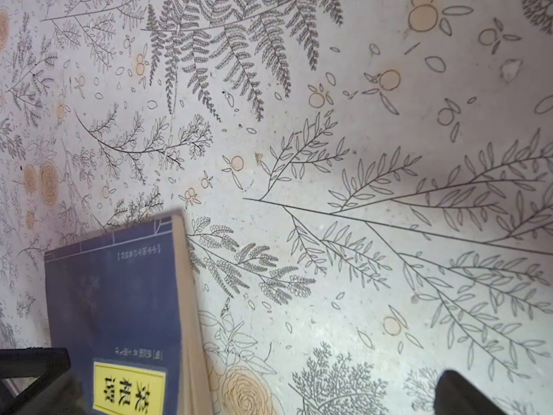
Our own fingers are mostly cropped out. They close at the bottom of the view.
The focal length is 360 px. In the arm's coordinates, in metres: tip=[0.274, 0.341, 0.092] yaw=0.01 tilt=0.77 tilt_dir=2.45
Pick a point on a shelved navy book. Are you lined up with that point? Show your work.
Shelved navy book: at (123, 314)
Where the gripper would land if it went straight down: (368, 315)
Error right in the image ~ -0.171 m
Error up in the image ~ -0.030 m
Image right, in the arm's axes = (cos(yaw), sin(yaw)) = (cos(0.01), sin(0.01)) = (1.000, 0.010)
Image up, in the arm's axes = (-sin(yaw), cos(yaw)) = (-0.010, 1.000)
Move = error right * image right + error up * image up = -0.171 * (1.000, 0.010) + (-0.030) * (-0.010, 1.000) = (-0.171, -0.032) m
Goal = tip + move = (0.274, 0.341) + (-0.171, -0.032) = (0.103, 0.309) m
Length of the move = sqrt((-0.171)**2 + (-0.032)**2) = 0.174 m
Lined up (within 0.02 m)? 0.174 >= 0.02, so no
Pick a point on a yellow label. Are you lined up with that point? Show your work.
Yellow label: at (130, 387)
Where the gripper would land if it went straight down: (368, 315)
Error right in the image ~ -0.158 m
Error up in the image ~ -0.073 m
Image right, in the arm's axes = (cos(yaw), sin(yaw)) = (cos(0.01), sin(0.01)) = (1.000, 0.010)
Image up, in the arm's axes = (-sin(yaw), cos(yaw)) = (-0.010, 1.000)
Move = error right * image right + error up * image up = -0.158 * (1.000, 0.010) + (-0.073) * (-0.010, 1.000) = (-0.157, -0.075) m
Goal = tip + move = (0.274, 0.341) + (-0.157, -0.075) = (0.117, 0.266) m
Length of the move = sqrt((-0.157)**2 + (-0.075)**2) = 0.174 m
Lined up (within 0.02 m)? 0.174 >= 0.02, so no
